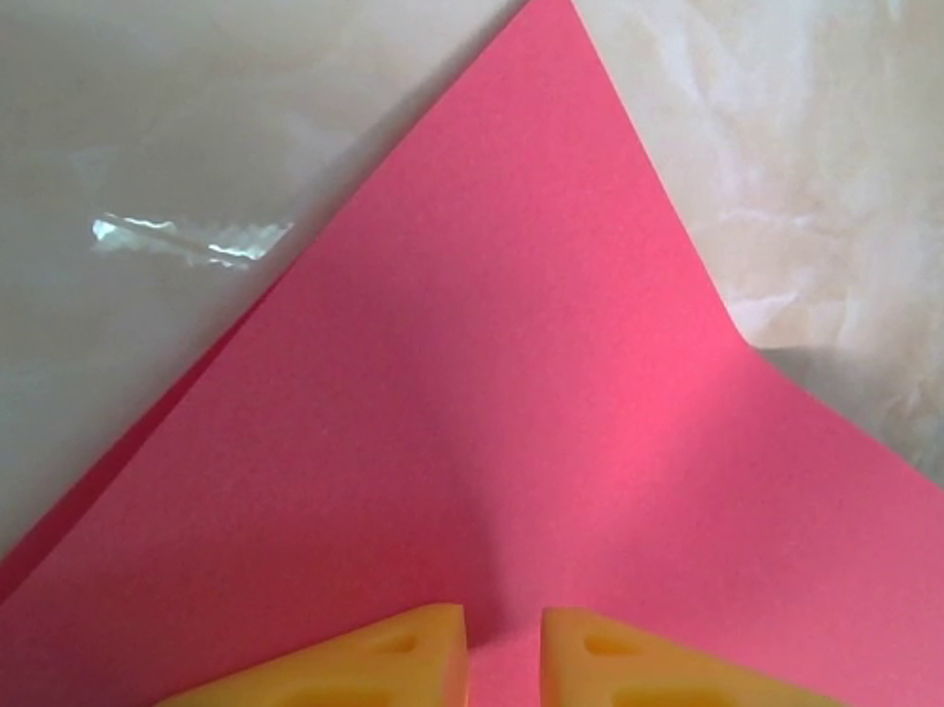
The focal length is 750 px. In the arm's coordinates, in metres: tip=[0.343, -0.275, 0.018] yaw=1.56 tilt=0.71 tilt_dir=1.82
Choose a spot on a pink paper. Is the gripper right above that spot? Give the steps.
Pink paper: at (497, 404)
Going straight down, the gripper lands at: (479, 623)
Offset right in the picture ~ 0.004 m
Offset up in the picture ~ 0.030 m
Picture right, in the arm's axes = (cos(yaw), sin(yaw)) = (cos(1.56), sin(1.56)) = (0.011, 1.000)
Picture up, in the arm's axes = (-sin(yaw), cos(yaw)) = (-1.000, 0.011)
Move = offset right * picture right + offset up * picture up = 0.004 * (0.011, 1.000) + 0.030 * (-1.000, 0.011) = (-0.030, 0.004) m
Target = tip + move = (0.343, -0.275) + (-0.030, 0.004) = (0.313, -0.271) m
Length of the move = sqrt((-0.030)**2 + 0.004**2) = 0.030 m
Lined up (within 0.02 m)? 0.030 >= 0.02, so no
